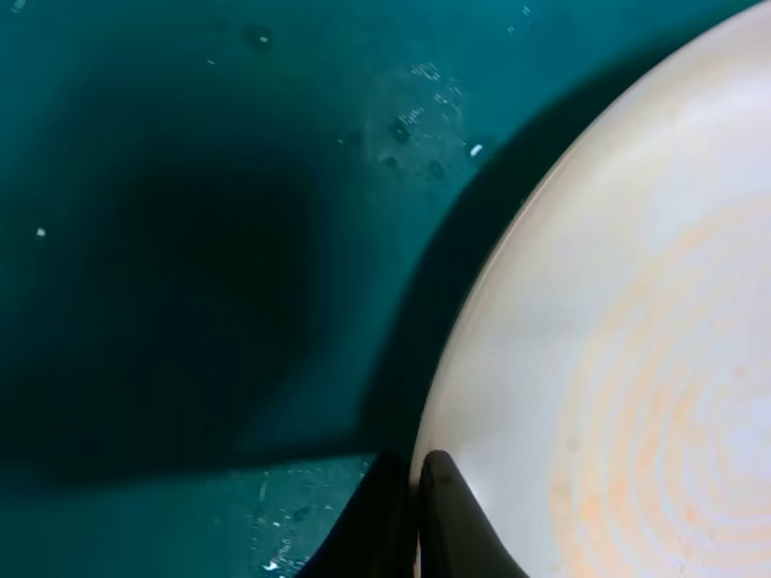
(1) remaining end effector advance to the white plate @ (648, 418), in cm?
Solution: 1.6 cm along the approach axis.
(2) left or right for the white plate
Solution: For the white plate, it's right.
